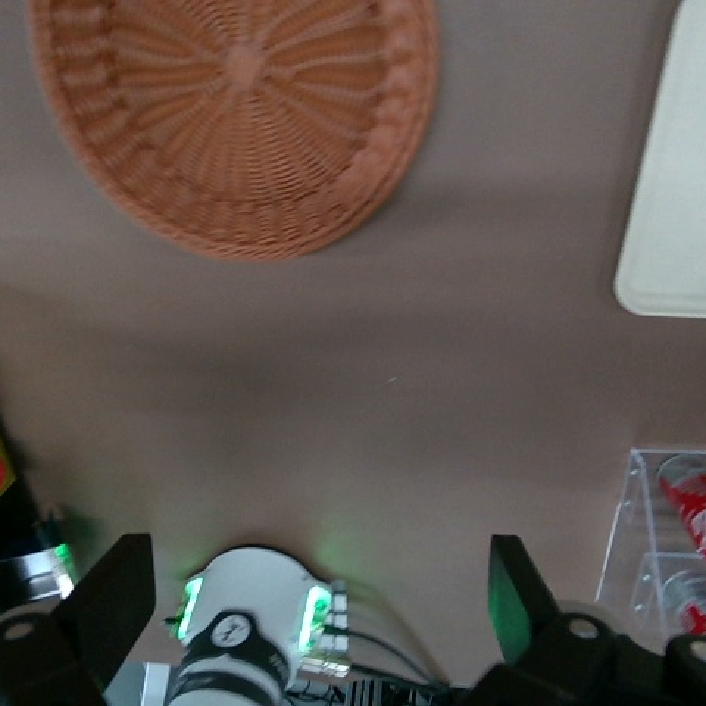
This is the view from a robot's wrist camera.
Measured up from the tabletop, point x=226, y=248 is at 0.055 m.
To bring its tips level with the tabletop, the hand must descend 0.385 m.
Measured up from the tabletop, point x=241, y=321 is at 0.000 m.
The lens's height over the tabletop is 0.503 m.
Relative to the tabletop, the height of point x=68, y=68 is 0.041 m.
